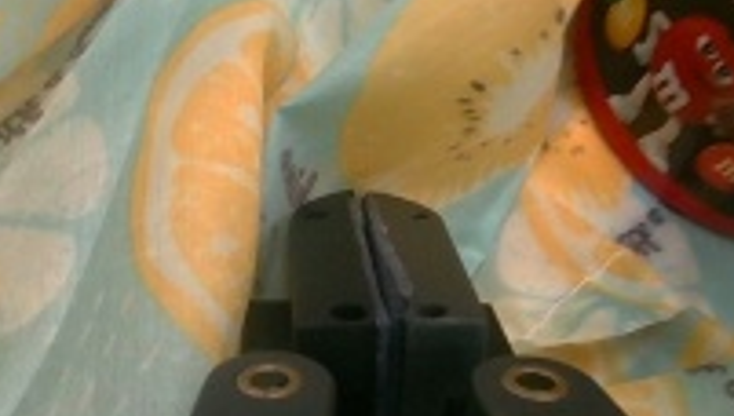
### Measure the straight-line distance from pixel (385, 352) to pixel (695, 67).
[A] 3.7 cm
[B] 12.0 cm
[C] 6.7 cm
C

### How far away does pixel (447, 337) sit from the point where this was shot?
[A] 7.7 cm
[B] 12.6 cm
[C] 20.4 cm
A

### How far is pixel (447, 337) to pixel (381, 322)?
0.7 cm

